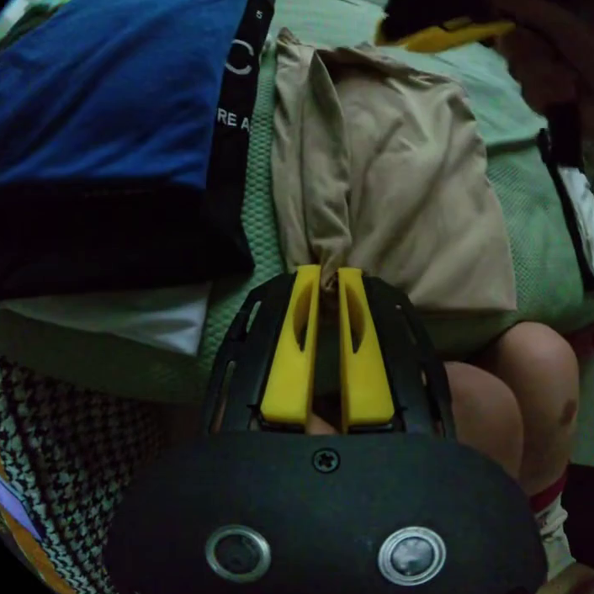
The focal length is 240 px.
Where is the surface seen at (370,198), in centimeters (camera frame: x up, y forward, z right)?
(11.4, 24.6, 8.3)

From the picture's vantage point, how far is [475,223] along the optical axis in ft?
0.872

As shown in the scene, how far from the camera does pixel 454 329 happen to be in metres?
0.280

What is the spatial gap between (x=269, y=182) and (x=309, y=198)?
54 millimetres

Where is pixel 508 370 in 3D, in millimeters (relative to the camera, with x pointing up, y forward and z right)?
(-124, 261, 325)

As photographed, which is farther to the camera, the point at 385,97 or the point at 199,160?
the point at 385,97

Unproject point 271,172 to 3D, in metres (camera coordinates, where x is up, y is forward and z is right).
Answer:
(0.142, 0.249, -0.033)

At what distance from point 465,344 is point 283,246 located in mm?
309

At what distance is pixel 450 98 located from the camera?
25.9 centimetres

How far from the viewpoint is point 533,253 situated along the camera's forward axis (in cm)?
29.2

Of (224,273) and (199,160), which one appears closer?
(199,160)

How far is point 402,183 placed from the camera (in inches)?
9.85

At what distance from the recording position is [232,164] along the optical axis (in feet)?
0.687

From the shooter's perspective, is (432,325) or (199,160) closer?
(199,160)

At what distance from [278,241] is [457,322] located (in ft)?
0.856

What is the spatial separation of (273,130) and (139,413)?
728 millimetres

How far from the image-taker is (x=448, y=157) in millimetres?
273

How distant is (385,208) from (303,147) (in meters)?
0.120

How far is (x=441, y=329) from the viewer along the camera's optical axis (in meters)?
0.276

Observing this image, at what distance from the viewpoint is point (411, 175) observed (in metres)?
0.253

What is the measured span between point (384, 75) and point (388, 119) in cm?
13.3
